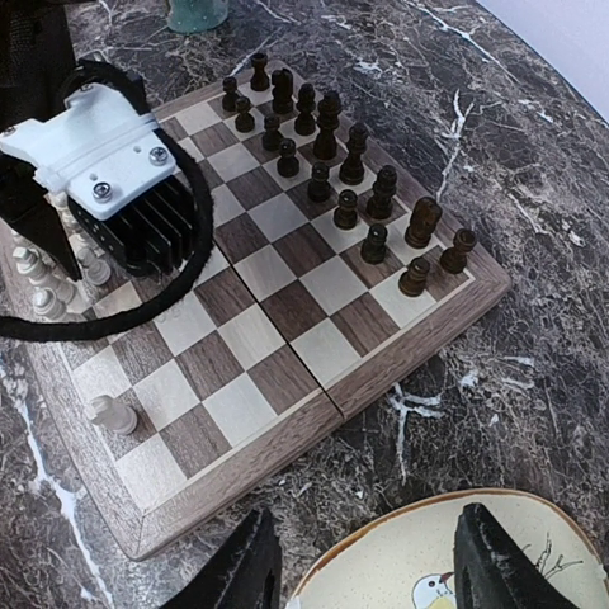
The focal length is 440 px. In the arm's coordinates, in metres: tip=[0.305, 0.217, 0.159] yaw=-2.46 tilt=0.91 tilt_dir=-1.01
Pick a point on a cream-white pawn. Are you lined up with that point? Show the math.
Cream-white pawn: at (32, 267)
Where the gripper would land if lowered vertically: (327, 513)
Error right in the image ≈ -0.173 m
Error up in the image ≈ 0.108 m
Image right, in the arm's axes = (cos(yaw), sin(yaw)) = (cos(-2.46), sin(-2.46)) = (-0.777, -0.630)
Image up, in the arm's axes = (-sin(yaw), cos(yaw)) = (0.630, -0.777)
Move = error right · image right + error up · image up = -0.173 · (-0.777, -0.630) + 0.108 · (0.630, -0.777) = (0.202, 0.025) m
New position = tip + move = (0.305, 0.217) + (0.202, 0.025) = (0.507, 0.242) m
Distance to move = √(0.202² + 0.025²) = 0.204 m
Lined up (within 0.02 m)? 0.204 ≥ 0.02, so no
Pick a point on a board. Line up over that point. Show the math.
Board: at (292, 333)
Where the gripper would land if lowered vertically: (327, 513)
Error right in the image ≈ -0.024 m
Error up in the image ≈ 0.098 m
Image right, in the arm's axes = (cos(yaw), sin(yaw)) = (cos(-2.46), sin(-2.46)) = (-0.777, -0.630)
Image up, in the arm's axes = (-sin(yaw), cos(yaw)) = (0.630, -0.777)
Move = error right · image right + error up · image up = -0.024 · (-0.777, -0.630) + 0.098 · (0.630, -0.777) = (0.080, -0.061) m
New position = tip + move = (0.305, 0.217) + (0.080, -0.061) = (0.385, 0.156) m
Distance to move = √(0.080² + (-0.061)²) = 0.101 m
Lined up already (within 0.02 m)? 0.101 ≥ 0.02, so no
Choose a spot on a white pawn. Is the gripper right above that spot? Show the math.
White pawn: at (108, 412)
Where the gripper would land if lowered vertically: (327, 513)
Error right in the image ≈ -0.111 m
Error up in the image ≈ 0.038 m
Image right, in the arm's axes = (cos(yaw), sin(yaw)) = (cos(-2.46), sin(-2.46)) = (-0.777, -0.630)
Image up, in the arm's axes = (-sin(yaw), cos(yaw)) = (0.630, -0.777)
Move = error right · image right + error up · image up = -0.111 · (-0.777, -0.630) + 0.038 · (0.630, -0.777) = (0.110, 0.040) m
New position = tip + move = (0.305, 0.217) + (0.110, 0.040) = (0.415, 0.257) m
Distance to move = √(0.110² + 0.040²) = 0.117 m
Lined up (within 0.02 m)? 0.117 ≥ 0.02, so no
